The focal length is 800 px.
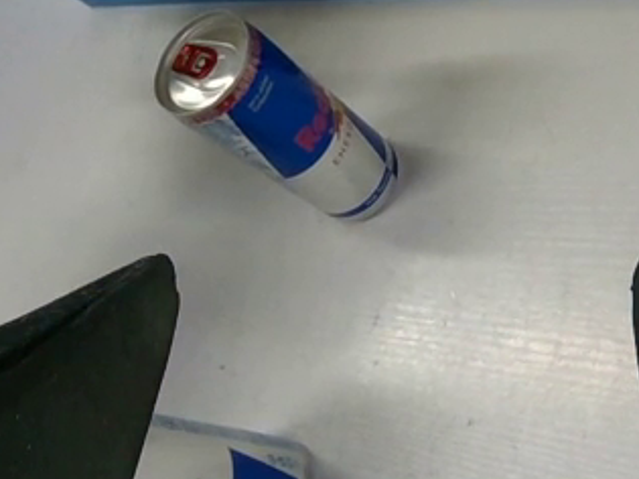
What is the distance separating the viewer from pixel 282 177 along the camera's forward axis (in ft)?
1.238

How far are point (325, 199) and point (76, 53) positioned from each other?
0.343m

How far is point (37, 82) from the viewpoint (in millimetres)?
666

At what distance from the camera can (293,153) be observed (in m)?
0.362

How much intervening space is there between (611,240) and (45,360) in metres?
0.293

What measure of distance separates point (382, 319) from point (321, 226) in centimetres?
7.0

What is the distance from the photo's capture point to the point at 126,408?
0.444ft

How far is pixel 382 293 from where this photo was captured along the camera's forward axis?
41.3cm

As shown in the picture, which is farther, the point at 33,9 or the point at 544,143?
the point at 33,9

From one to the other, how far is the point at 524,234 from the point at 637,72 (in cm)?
9.7

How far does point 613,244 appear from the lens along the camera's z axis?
13.71 inches

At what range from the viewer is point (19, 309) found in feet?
1.902

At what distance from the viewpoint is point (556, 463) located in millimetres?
335

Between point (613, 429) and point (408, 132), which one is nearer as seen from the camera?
point (613, 429)

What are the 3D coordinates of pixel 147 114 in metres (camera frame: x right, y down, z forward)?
(-0.119, -0.088, 0.573)

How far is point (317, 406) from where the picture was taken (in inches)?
16.30

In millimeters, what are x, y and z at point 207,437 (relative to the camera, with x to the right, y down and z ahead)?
(-46, 83, 353)

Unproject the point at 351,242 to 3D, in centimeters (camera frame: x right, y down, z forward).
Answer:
(1.8, 0.1, 43.4)

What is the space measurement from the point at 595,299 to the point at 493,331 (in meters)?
0.050

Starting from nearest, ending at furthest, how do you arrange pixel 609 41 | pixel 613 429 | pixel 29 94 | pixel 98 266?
pixel 613 429 → pixel 609 41 → pixel 98 266 → pixel 29 94

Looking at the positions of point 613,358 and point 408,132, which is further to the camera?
point 408,132

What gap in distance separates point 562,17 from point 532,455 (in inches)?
8.71

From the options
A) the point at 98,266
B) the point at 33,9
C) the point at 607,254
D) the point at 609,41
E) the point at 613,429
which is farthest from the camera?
the point at 33,9
